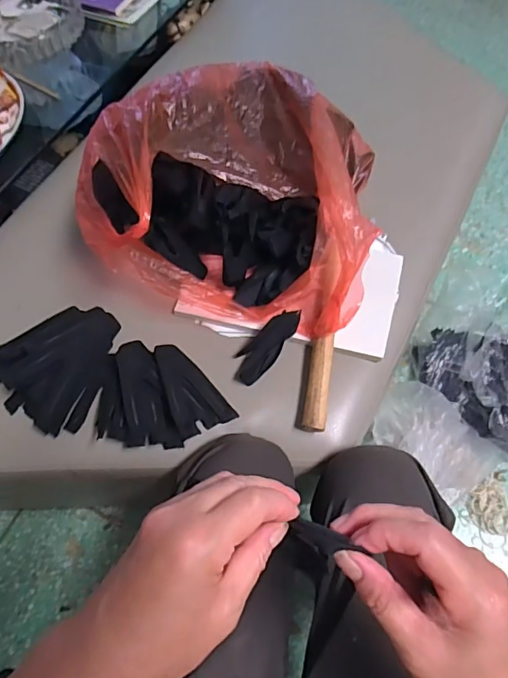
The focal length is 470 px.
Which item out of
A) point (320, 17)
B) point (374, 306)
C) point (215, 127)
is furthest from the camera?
point (320, 17)

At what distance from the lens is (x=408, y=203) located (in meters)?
0.765

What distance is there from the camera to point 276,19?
0.997m

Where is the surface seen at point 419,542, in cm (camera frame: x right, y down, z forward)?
(8.4, 10.3, 23.8)

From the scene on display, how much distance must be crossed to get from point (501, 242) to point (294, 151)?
74.7cm

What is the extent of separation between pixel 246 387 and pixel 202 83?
0.388 metres

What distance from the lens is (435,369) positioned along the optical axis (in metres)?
0.879

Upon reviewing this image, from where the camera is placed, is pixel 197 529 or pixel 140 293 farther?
pixel 140 293

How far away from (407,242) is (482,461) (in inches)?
17.50

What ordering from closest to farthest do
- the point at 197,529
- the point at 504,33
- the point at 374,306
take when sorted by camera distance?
the point at 197,529
the point at 374,306
the point at 504,33

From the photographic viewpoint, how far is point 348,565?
256mm

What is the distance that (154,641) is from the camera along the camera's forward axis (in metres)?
0.213

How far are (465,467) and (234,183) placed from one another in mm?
643

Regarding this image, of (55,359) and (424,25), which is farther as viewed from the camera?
(424,25)

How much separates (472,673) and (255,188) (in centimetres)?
49.1

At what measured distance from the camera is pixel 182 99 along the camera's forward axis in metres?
0.560

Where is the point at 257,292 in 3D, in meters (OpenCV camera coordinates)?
(0.005, -0.061, 0.621)

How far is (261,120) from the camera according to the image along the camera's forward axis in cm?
60.2

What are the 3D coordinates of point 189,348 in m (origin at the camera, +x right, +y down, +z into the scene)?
(-0.086, 0.013, 0.628)

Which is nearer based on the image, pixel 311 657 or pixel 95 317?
pixel 311 657

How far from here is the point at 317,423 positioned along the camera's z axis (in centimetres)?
54.6

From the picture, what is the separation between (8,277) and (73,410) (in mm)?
235

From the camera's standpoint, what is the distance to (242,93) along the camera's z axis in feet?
1.980
